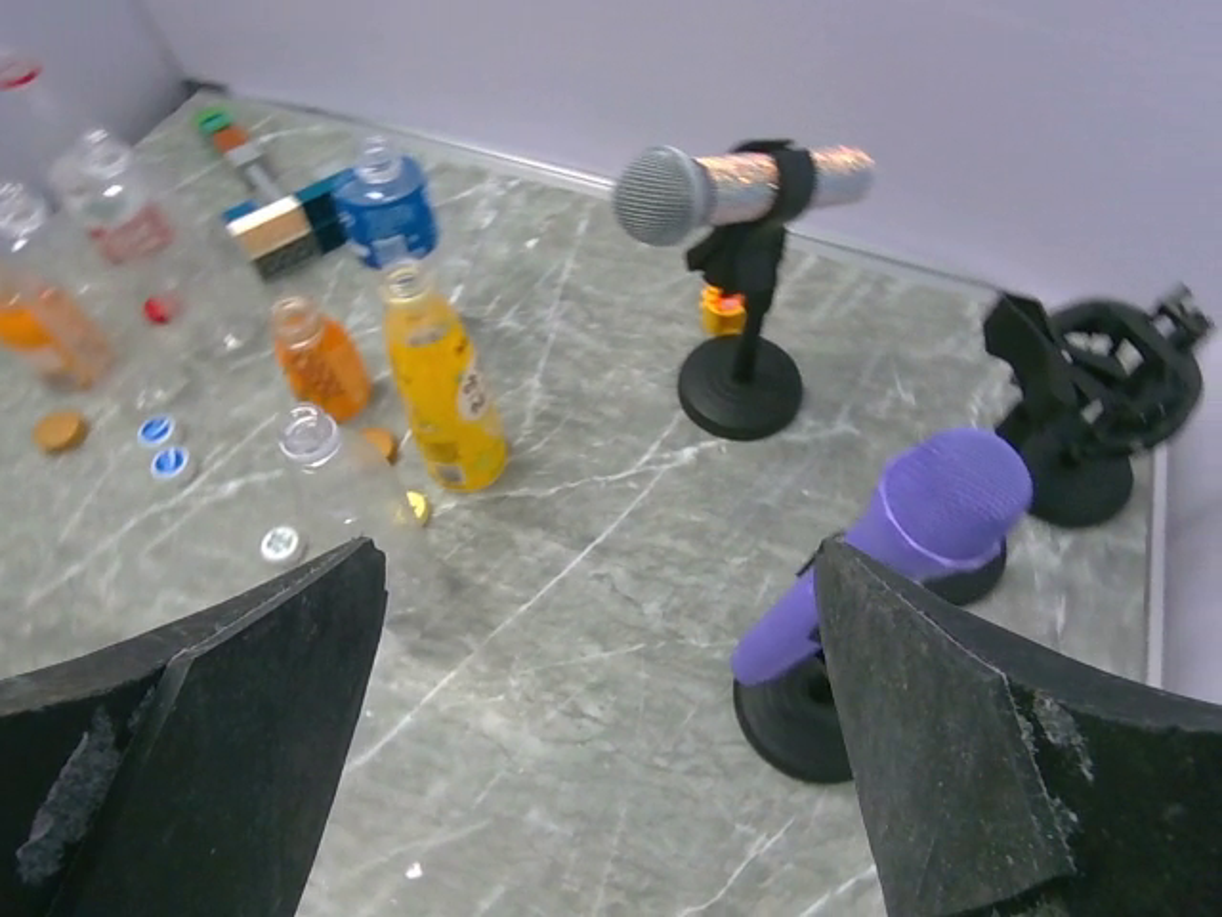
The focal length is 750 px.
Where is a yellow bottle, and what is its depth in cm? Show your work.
Location: (451, 411)
Opposite edges: (398, 389), (476, 363)
Size in the image = √((476 - 398)² + (389 - 363)²) = 82 px
Physical size ≈ 5.5 cm
Depth = focal length × physical size / size in the image = 750 × 5.5 / 82 = 50.3 cm
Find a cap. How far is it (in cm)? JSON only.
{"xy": [281, 545], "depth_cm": 59.4}
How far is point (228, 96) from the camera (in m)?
0.93
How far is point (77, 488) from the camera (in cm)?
62.5
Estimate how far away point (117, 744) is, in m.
0.07
